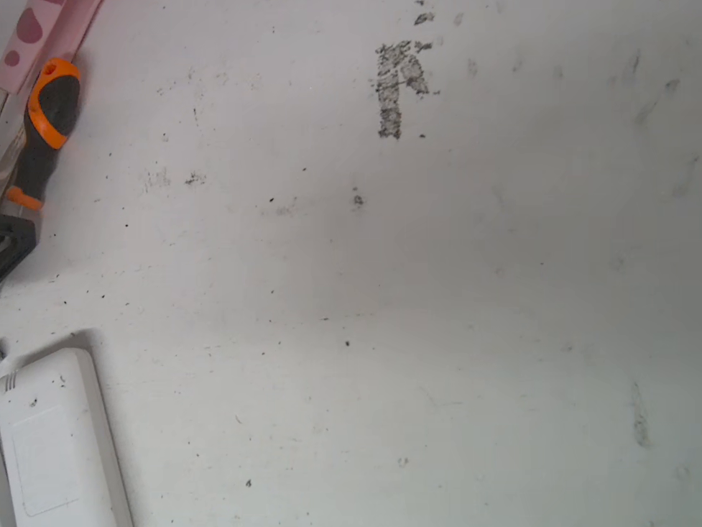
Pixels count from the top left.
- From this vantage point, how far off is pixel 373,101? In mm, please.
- I'd estimate 246 millimeters.
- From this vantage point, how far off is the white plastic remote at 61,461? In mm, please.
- I'd estimate 195 millimeters.
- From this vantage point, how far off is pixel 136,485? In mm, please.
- I'd estimate 209 millimeters.
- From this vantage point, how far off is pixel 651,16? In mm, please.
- I'd estimate 245 millimeters.
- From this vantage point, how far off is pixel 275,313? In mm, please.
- I'd estimate 225 millimeters.
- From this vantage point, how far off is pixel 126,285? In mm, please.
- I'd estimate 232 millimeters.
